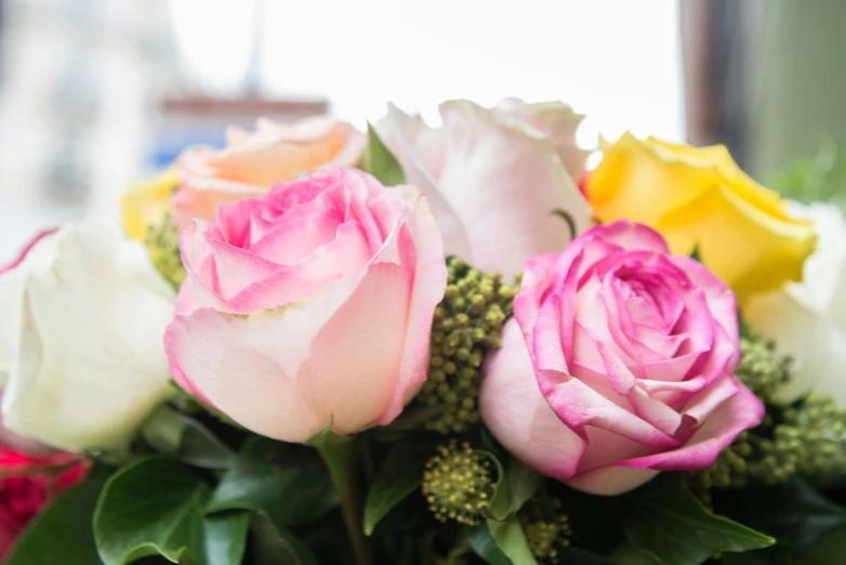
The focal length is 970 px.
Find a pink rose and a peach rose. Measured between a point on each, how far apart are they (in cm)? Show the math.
Pink rose: pixel (309, 304), depth: about 19.0 cm
Peach rose: pixel (260, 161), depth: about 25.4 cm
Offset in the image plane: about 4.1 cm
Depth offset = 25.4 - 19.0 = 6.4 cm
Straight-line distance = sqrt(offset in the image plane^2 + depth offset^2) = sqrt(4.1^2 + 6.4^2) = 7.6 cm
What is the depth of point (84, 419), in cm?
24.2
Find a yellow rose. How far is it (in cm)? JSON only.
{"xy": [703, 209], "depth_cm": 26.2}
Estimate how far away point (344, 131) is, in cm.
25.8
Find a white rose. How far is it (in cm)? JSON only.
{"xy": [489, 183], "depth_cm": 23.9}
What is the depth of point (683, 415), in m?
0.202
